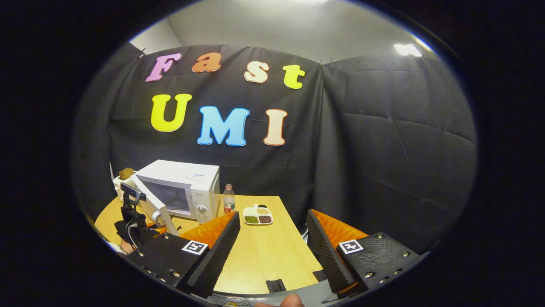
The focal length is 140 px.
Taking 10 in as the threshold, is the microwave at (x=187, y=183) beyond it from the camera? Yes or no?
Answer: Yes.
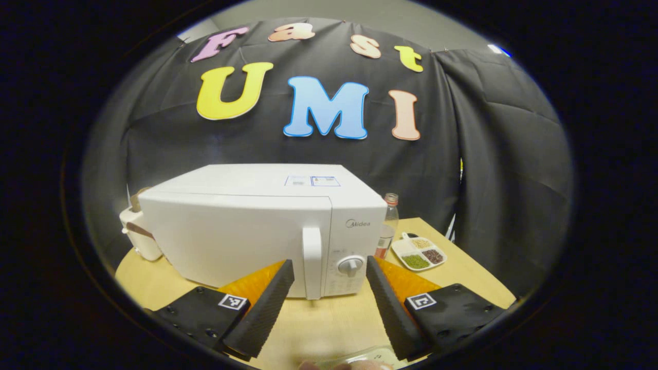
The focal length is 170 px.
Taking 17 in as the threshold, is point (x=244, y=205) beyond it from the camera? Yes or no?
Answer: No.
